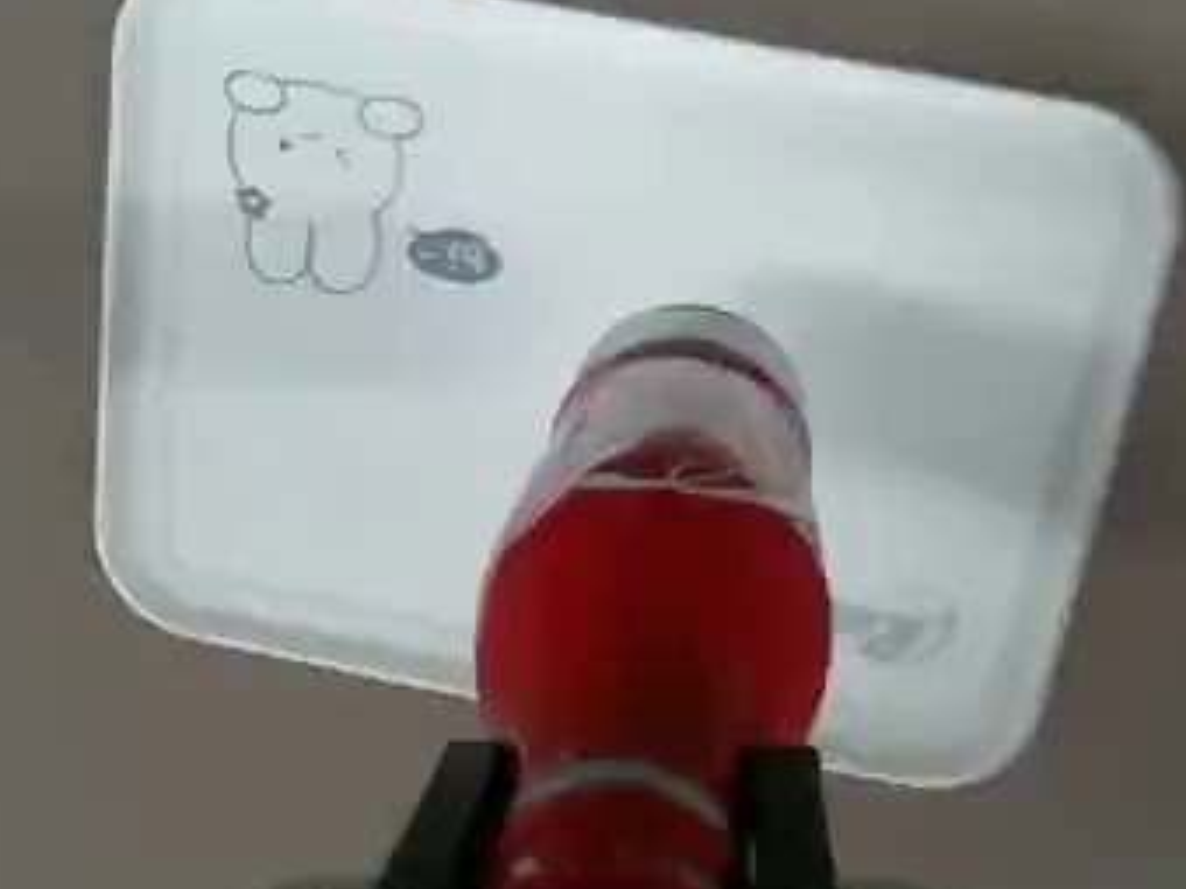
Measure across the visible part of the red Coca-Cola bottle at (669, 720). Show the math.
Actual size: about 4.0 cm
Edges: (486, 717), (811, 724)
Apparent size = sqrt((811 - 486)^2 + (724 - 717)^2) = 325 px
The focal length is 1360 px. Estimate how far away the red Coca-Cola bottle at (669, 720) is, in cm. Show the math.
Distance = focal length * actual size / apparent size = 1360 * 4.0 / 325 = 16.7 cm
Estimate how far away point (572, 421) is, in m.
0.222
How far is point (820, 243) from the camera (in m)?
0.395
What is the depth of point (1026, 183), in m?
0.383
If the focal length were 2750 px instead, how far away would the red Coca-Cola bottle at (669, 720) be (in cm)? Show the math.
Distance = focal length * actual size / apparent size = 2750 * 4.0 / 325 = 33.8 cm
